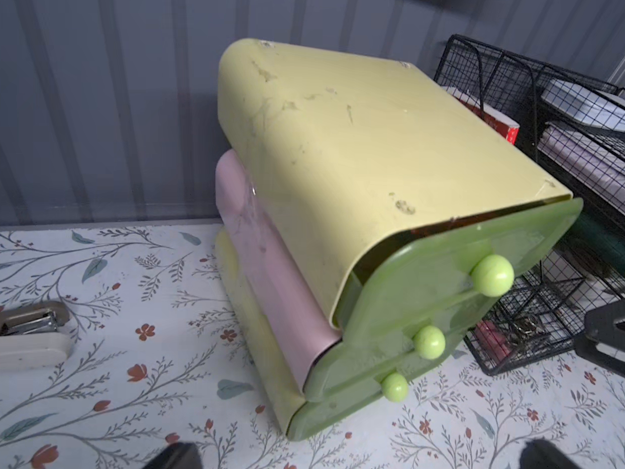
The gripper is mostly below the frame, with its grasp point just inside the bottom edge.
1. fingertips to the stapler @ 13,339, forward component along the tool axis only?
14.7 cm
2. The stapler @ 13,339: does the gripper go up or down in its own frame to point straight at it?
down
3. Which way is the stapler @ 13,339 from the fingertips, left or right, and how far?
26.4 cm to the left
